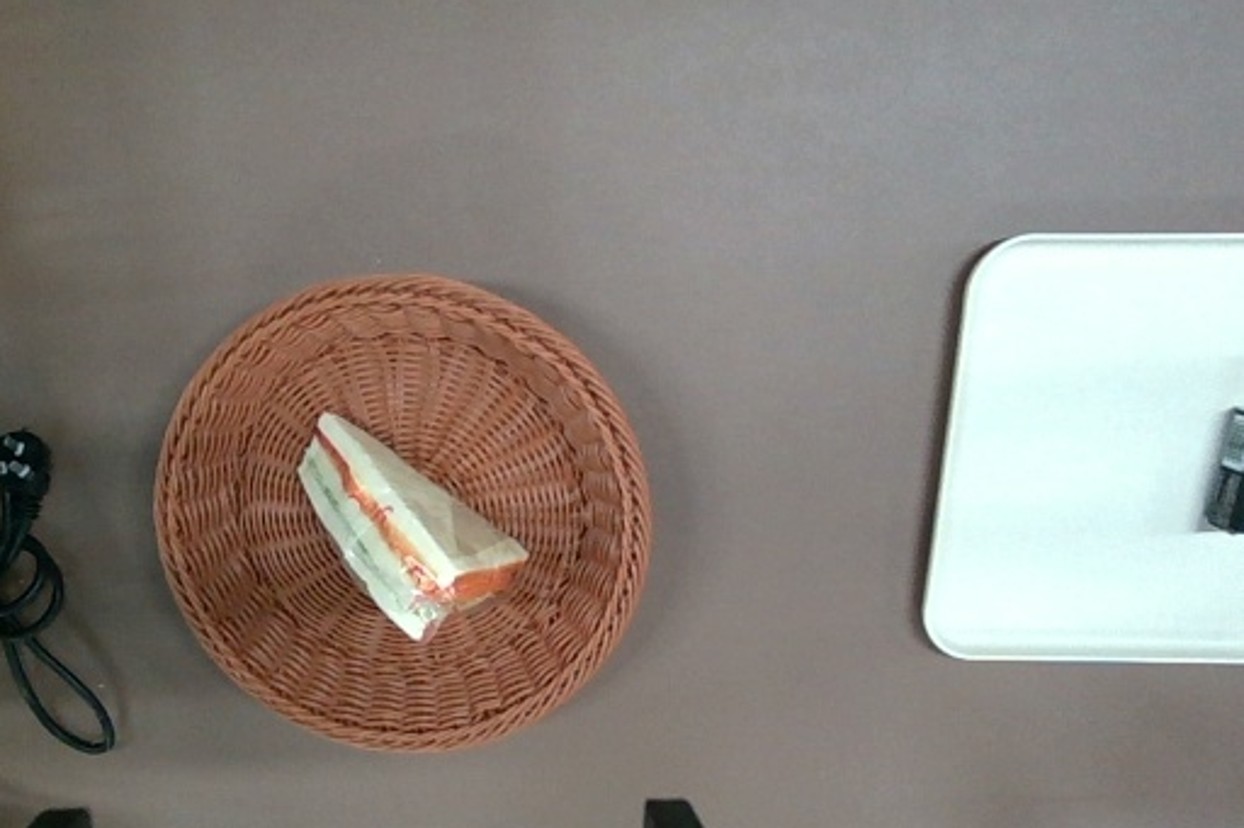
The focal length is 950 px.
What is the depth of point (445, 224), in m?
0.56
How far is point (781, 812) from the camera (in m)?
0.66
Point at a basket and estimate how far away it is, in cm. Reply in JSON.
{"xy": [232, 540], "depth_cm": 59.6}
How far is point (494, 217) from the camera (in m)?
0.55
